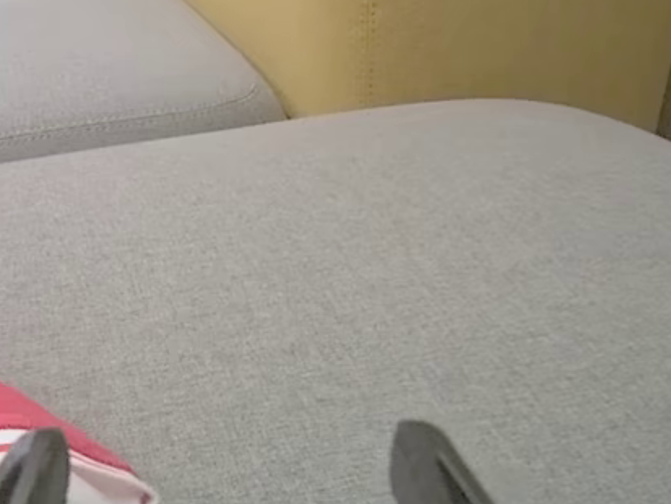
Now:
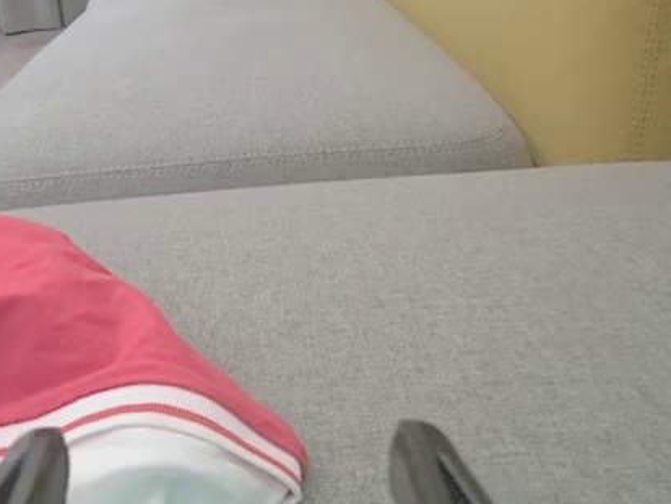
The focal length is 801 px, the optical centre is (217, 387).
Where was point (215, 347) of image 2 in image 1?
out of view
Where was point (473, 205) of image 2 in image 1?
[203, 159]
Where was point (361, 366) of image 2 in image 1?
[82, 314]
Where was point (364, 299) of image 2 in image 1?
[91, 254]
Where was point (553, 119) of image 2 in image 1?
[299, 77]
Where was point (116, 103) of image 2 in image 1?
out of view
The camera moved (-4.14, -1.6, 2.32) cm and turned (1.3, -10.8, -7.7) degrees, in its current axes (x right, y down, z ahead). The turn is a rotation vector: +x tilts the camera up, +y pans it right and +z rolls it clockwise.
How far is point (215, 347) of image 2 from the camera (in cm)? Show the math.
Same point in image 1: out of view, so can't triangulate
Depth by eye ≈ 30.5 cm
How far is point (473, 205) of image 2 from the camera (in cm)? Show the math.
Same point in image 1: (203, 159)
Lens distortion: small
Without the rotation = (203, 159) rotated by (-1.3, 10.8, 7.7) degrees = (385, 185)
Disparity in x = 385 - 473 = -88 px
Pixels from centre = 385 - 217 = 168 px
Depth = (focal length · move right - pixels from centre · move ahead) / disparity = (801 · (-4.14) - 168 · 2.32) / (-88) = (-3316.14 - 389.76) / (-88) = -3705.9 / (-88) = 42.1 cm
